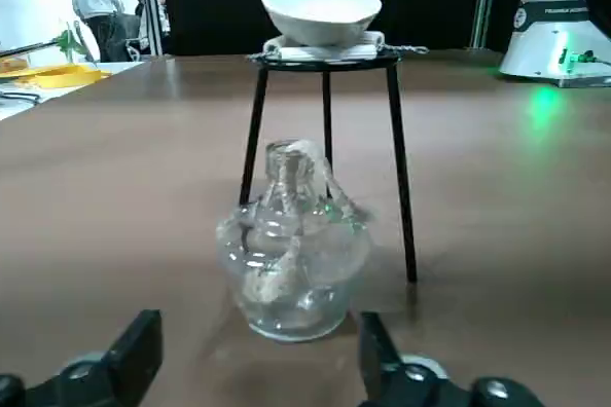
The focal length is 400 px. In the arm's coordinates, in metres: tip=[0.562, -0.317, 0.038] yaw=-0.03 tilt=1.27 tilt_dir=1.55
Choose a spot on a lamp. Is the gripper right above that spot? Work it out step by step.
Lamp: at (294, 295)
Where the gripper would land: (269, 390)
Offset right in the image ≈ 0.013 m
Offset up in the image ≈ 0.030 m
Image right, in the arm's axes = (cos(yaw), sin(yaw)) = (cos(-0.03), sin(-0.03)) = (1.000, -0.030)
Image up, in the arm's axes = (-sin(yaw), cos(yaw)) = (0.030, 1.000)
Move = offset right · image right + offset up · image up = 0.013 · (1.000, -0.030) + 0.030 · (0.030, 1.000) = (0.014, 0.030) m
Target = tip + move = (0.562, -0.317) + (0.014, 0.030) = (0.576, -0.287) m
Distance to move = √(0.014² + 0.030²) = 0.033 m
Lined up (within 0.02 m)? 0.033 ≥ 0.02, so no
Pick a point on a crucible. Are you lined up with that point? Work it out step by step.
Crucible: at (321, 20)
Where the gripper would land: (269, 390)
Offset right in the image ≈ 0.031 m
Offset up in the image ≈ 0.097 m
Image right, in the arm's axes = (cos(yaw), sin(yaw)) = (cos(-0.03), sin(-0.03)) = (1.000, -0.030)
Image up, in the arm's axes = (-sin(yaw), cos(yaw)) = (0.030, 1.000)
Move = offset right · image right + offset up · image up = 0.031 · (1.000, -0.030) + 0.097 · (0.030, 1.000) = (0.034, 0.096) m
Target = tip + move = (0.562, -0.317) + (0.034, 0.096) = (0.596, -0.221) m
Distance to move = √(0.034² + 0.096²) = 0.102 m
Lined up (within 0.02 m)? 0.102 ≥ 0.02, so no
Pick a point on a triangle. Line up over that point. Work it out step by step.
Triangle: at (313, 53)
Where the gripper would land: (269, 390)
Offset right in the image ≈ 0.027 m
Offset up in the image ≈ 0.096 m
Image right, in the arm's axes = (cos(yaw), sin(yaw)) = (cos(-0.03), sin(-0.03)) = (1.000, -0.030)
Image up, in the arm's axes = (-sin(yaw), cos(yaw)) = (0.030, 1.000)
Move = offset right · image right + offset up · image up = 0.027 · (1.000, -0.030) + 0.096 · (0.030, 1.000) = (0.030, 0.095) m
Target = tip + move = (0.562, -0.317) + (0.030, 0.095) = (0.592, -0.222) m
Distance to move = √(0.030² + 0.095²) = 0.100 m
Lined up already (within 0.02 m)? 0.100 ≥ 0.02, so no
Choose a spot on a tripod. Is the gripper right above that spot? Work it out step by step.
Tripod: at (401, 186)
Where the gripper would land: (269, 390)
Offset right in the image ≈ 0.074 m
Offset up in the image ≈ 0.085 m
Image right, in the arm's axes = (cos(yaw), sin(yaw)) = (cos(-0.03), sin(-0.03)) = (1.000, -0.030)
Image up, in the arm's axes = (-sin(yaw), cos(yaw)) = (0.030, 1.000)
Move = offset right · image right + offset up · image up = 0.074 · (1.000, -0.030) + 0.085 · (0.030, 1.000) = (0.077, 0.083) m
Target = tip + move = (0.562, -0.317) + (0.077, 0.083) = (0.639, -0.234) m
Distance to move = √(0.077² + 0.083²) = 0.113 m
Lined up (within 0.02 m)? 0.113 ≥ 0.02, so no
